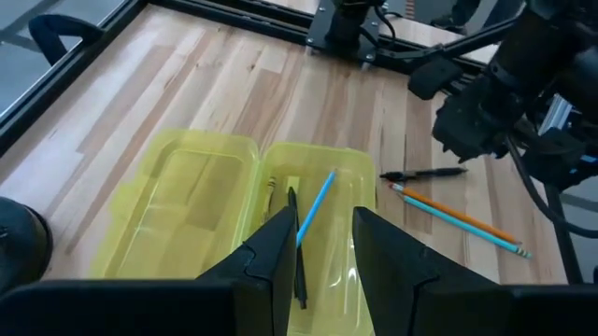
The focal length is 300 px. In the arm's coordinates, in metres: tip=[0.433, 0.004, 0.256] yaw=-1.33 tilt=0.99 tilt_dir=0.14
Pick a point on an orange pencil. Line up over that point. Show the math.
Orange pencil: pixel (505, 236)
Spot straight below the gripper: (275, 331)
Gap right in the image ≈ 0.303 m
Gap up in the image ≈ 0.117 m
Image right, in the arm's axes = (cos(yaw), sin(yaw)) = (cos(-1.33), sin(-1.33)) = (0.238, -0.971)
Image up, in the arm's axes = (-sin(yaw), cos(yaw)) = (0.971, 0.238)
Move = gap right × image right + gap up × image up = 0.303 × (0.238, -0.971) + 0.117 × (0.971, 0.238) = (0.186, -0.266) m
Target = tip + move = (0.433, 0.004) + (0.186, -0.266) = (0.619, -0.262) m
Length of the move = √(0.186² + (-0.266)²) = 0.325 m
Lined up before the move (within 0.02 m)? 0.325 ≥ 0.02, so no
